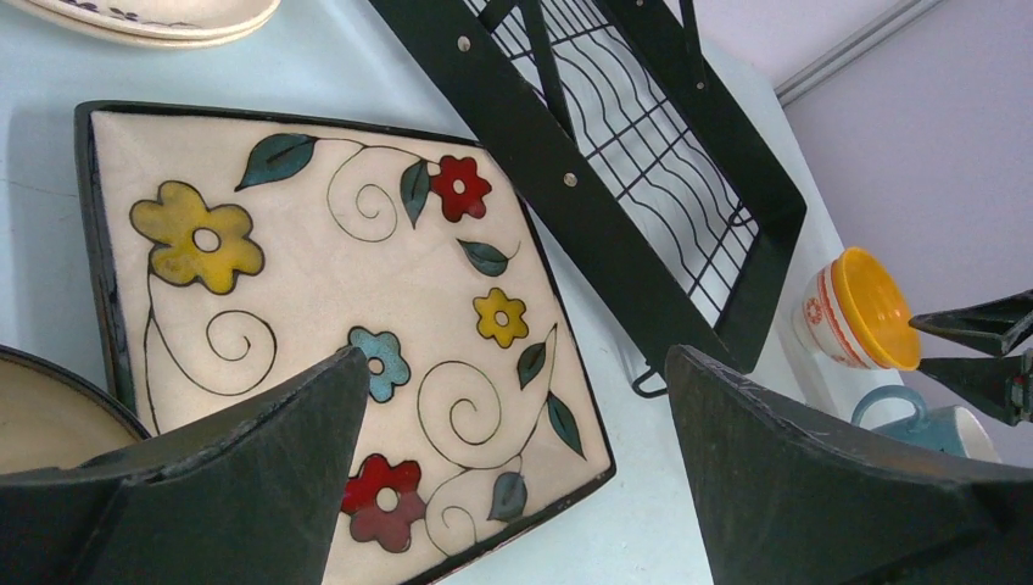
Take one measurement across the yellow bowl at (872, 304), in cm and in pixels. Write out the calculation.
Actual size: about 12.1 cm
Edges: (846, 251), (906, 370)
Size in the image = sqrt((906 - 846)^2 + (370 - 251)^2) = 133 px
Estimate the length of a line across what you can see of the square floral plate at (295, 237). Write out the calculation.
Actual size: about 21.5 cm
Edges: (116, 389), (539, 248)
Size in the image = sqrt((539 - 116)^2 + (389 - 248)^2) = 446 px
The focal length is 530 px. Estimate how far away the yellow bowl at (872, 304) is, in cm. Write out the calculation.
Depth = focal length * actual size / size in the image = 530 * 12.1 / 133 = 48.2 cm
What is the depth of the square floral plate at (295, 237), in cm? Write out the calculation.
Depth = focal length * actual size / size in the image = 530 * 21.5 / 446 = 25.5 cm
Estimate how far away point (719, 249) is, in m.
0.453
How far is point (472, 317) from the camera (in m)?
0.279
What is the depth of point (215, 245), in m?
0.211
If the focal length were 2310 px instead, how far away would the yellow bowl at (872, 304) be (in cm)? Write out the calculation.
Depth = focal length * actual size / size in the image = 2310 * 12.1 / 133 = 210.2 cm
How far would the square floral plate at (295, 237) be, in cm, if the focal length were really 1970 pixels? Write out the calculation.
Depth = focal length * actual size / size in the image = 1970 * 21.5 / 446 = 95.0 cm
